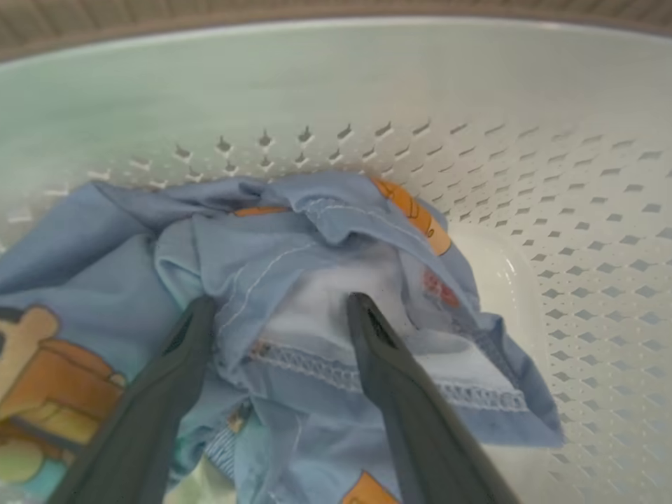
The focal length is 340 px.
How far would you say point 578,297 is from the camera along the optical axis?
18.1 centimetres

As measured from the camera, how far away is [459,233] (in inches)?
7.59

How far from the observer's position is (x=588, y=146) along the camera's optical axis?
0.120 metres

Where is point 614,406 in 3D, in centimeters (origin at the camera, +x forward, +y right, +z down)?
(17.4, 12.9, 7.2)

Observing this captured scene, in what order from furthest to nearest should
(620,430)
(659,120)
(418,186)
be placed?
(620,430) > (418,186) > (659,120)

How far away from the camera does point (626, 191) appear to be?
0.138m

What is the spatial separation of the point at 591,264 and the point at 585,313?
2.5cm

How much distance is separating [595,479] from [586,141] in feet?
0.550

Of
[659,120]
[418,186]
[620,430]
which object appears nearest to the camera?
[659,120]

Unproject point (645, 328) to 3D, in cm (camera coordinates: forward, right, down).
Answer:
(15.8, 13.0, 3.2)

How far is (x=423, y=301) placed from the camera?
0.114 metres

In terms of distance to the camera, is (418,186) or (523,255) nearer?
(418,186)

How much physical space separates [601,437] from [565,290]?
0.237ft

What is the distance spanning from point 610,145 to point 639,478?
0.493ft

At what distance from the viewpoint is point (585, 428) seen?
18.7 cm

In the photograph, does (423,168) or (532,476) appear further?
(532,476)

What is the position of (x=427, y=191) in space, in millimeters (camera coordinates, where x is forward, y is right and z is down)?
(146, 36, -25)

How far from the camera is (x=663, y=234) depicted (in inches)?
5.53

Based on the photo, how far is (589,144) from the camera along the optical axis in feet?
0.391

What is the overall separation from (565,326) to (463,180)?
0.341ft

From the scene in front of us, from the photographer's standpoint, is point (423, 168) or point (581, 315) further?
point (581, 315)

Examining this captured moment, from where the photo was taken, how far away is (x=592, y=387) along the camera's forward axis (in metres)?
0.182

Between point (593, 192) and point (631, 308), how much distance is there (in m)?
0.057
